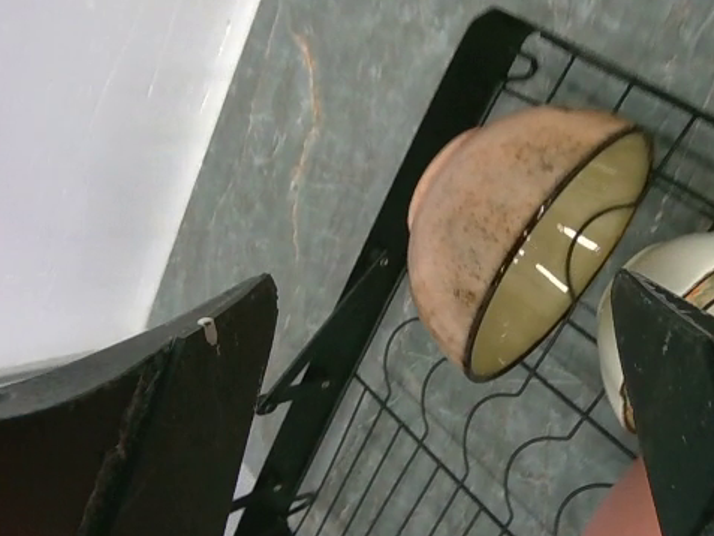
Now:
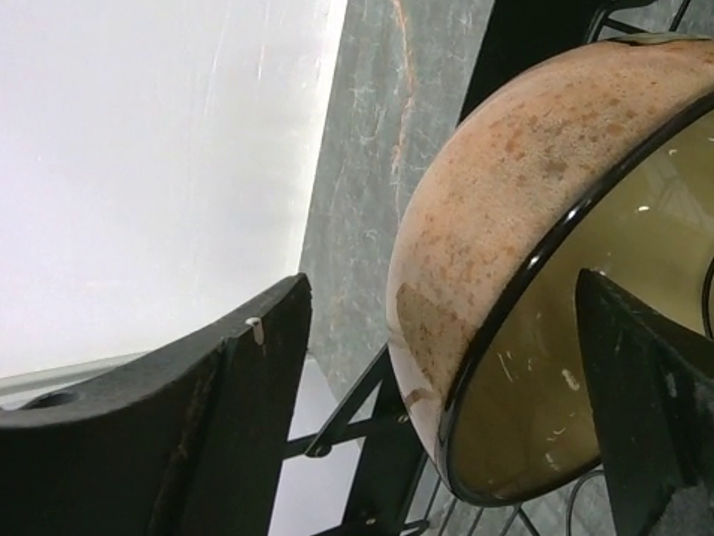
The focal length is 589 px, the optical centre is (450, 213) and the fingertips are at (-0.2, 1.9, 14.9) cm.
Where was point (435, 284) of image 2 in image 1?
[480, 226]
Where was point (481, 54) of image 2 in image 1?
[433, 101]
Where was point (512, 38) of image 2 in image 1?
[453, 94]
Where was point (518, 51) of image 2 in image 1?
[455, 102]
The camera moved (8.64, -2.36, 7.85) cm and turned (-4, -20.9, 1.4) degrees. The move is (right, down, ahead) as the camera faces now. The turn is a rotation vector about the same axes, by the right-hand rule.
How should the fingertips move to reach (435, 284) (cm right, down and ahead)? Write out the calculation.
Same point in image 1: (480, 226)
Lens distortion: small
With the camera's turn undone = (480, 226) rotated by (4, 20.9, -1.4) degrees = (710, 180)
Shift in x = 710 - 435 = 275 px
Pixels from centre = 710 - 450 = 260 px
Depth = (focal length * move right - pixels from centre * move ahead) / shift = (589 * 8.64 - 260 * 7.85) / 275 = (5088.96 - 2041) / 275 = 3047.96 / 275 = 11.1 cm
Right of the camera = (x - centre x) * depth / focal length = (435 - 450) * 11.1 / 589 = -0.3 cm
Down from the camera = (y - centre y) * depth / focal length = (284 - 213) * 11.1 / 589 = 1.3 cm
Offset = (right, down, depth) - fingertips = (-0.3, 1.3, 11.1) - (-0.2, 1.9, 14.9) = (-0.1, -0.6, -3.8) cm
Between the fingers? no
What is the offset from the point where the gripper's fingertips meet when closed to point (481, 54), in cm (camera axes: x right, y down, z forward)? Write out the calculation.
Same point in image 1: (433, 101)
Lens distortion: small
With the camera's turn undone = (433, 101) rotated by (4, 20.9, -1.4) degrees = (654, 47)
Shift in x = 654 - 481 = 173 px
Pixels from centre = 654 - 450 = 204 px
Depth = (focal length * move right - pixels from centre * move ahead) / shift = (589 * 8.64 - 204 * 7.85) / 173 = (5088.96 - 1601.4) / 173 = 3487.56 / 173 = 20.2 cm
Right of the camera = (x - centre x) * depth / focal length = (481 - 450) * 20.2 / 589 = 1.1 cm
Down from the camera = (y - centre y) * depth / focal length = (54 - 213) * 20.2 / 589 = -5.5 cm
Offset = (right, down, depth) - fingertips = (1.1, -5.5, 20.2) - (-0.2, 1.9, 14.9) = (1.3, -7.4, 5.3) cm
Between the fingers? no
